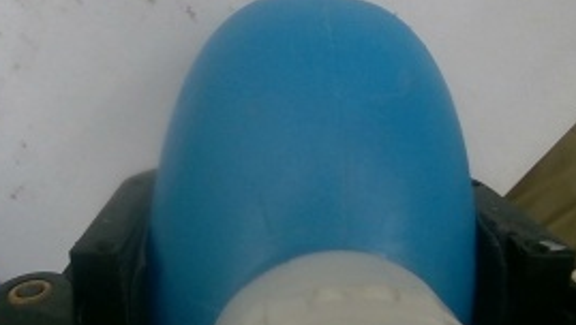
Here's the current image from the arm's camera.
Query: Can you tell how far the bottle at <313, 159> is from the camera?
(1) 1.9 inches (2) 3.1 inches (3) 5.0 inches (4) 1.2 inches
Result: 2
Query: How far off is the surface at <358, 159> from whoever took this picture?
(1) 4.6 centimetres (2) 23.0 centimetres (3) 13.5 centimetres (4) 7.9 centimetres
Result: 4
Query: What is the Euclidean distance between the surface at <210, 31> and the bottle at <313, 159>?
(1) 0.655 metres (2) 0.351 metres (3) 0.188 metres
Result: 3
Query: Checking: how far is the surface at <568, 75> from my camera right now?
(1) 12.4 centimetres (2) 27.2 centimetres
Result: 2
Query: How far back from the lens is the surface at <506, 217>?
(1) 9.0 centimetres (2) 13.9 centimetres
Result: 1
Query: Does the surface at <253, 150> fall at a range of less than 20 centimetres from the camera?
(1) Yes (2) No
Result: 1
